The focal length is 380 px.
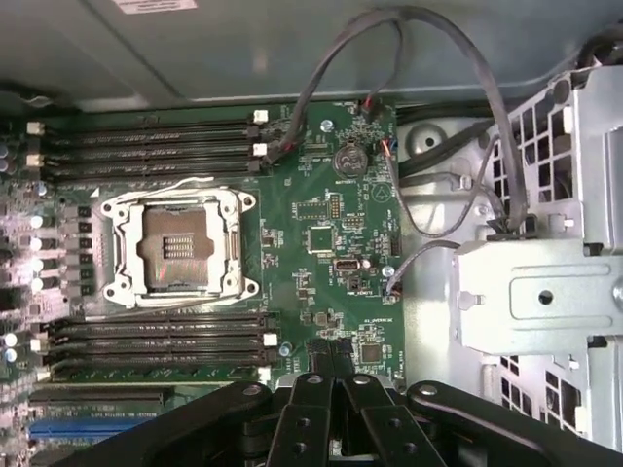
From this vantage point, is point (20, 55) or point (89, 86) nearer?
point (20, 55)

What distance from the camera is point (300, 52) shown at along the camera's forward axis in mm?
189

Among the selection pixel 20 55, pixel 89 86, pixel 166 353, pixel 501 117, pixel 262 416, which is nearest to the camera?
pixel 262 416

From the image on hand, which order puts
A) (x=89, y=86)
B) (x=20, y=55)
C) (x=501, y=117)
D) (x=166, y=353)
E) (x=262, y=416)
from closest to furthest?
(x=262, y=416) → (x=501, y=117) → (x=20, y=55) → (x=89, y=86) → (x=166, y=353)

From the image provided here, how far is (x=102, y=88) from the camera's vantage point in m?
0.226

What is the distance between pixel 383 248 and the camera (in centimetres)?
24.4

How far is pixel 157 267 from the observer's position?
9.74 inches

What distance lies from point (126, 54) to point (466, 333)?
0.672 ft

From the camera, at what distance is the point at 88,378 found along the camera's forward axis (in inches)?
9.84

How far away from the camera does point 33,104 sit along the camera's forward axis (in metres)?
0.235

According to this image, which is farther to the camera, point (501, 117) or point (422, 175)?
point (422, 175)

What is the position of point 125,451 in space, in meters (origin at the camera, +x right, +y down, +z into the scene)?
(-0.037, 0.042, 0.075)

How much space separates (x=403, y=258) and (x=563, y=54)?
14.0cm

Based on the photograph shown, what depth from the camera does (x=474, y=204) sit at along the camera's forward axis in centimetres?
25.4

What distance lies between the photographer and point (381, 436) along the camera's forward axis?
0.080m

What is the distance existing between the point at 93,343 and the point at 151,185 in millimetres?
111

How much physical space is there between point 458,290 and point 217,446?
0.118 metres

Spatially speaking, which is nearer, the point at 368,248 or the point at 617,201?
the point at 617,201

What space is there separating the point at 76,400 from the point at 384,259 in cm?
22.0

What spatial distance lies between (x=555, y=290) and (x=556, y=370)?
0.052 m

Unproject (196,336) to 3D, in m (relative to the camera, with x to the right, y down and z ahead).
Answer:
(-0.073, 0.063, 0.245)

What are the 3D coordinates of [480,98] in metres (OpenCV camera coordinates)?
(0.114, -0.094, 0.255)

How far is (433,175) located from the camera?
0.842 feet
